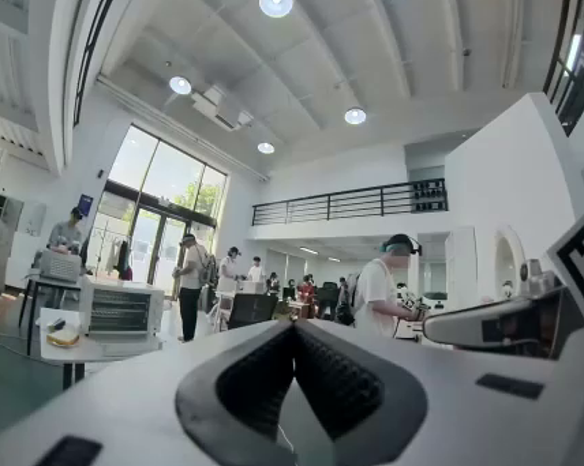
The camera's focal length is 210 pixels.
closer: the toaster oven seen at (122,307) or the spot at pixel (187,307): toaster oven seen at (122,307)
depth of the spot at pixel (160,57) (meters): 3.60
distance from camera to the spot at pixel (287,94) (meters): 4.96
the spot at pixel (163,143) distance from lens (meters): 5.16
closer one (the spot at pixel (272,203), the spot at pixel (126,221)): spot at pixel (126,221)
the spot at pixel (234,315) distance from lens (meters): 2.06
